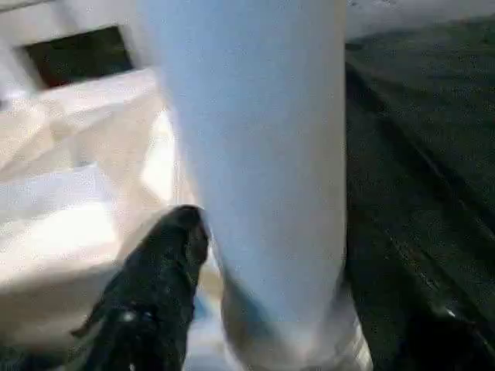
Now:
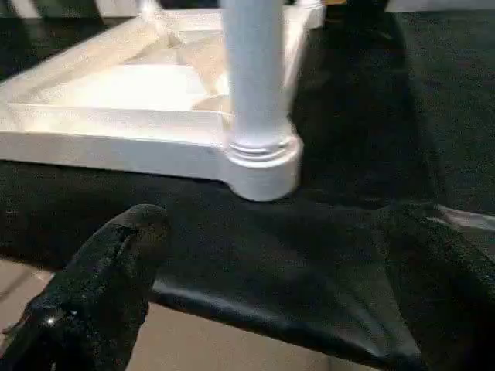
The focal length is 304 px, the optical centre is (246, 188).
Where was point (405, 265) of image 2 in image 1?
on the gripper
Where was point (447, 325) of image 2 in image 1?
on the gripper
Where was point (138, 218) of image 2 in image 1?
on the gripper
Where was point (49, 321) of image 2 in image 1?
on the gripper
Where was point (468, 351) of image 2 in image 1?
on the gripper
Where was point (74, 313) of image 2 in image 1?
on the gripper
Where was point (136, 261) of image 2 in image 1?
on the gripper
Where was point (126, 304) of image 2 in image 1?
on the gripper
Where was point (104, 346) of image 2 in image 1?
on the gripper
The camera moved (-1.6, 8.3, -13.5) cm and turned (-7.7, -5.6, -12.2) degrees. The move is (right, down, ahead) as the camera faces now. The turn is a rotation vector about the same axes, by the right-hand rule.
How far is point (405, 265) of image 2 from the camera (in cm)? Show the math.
Match in image 1: it moves with the camera, so can't triangulate
Depth by eye ≈ 8.0 cm
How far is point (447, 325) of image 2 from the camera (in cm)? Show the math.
Match in image 1: it moves with the camera, so can't triangulate
Depth by eye ≈ 6.6 cm
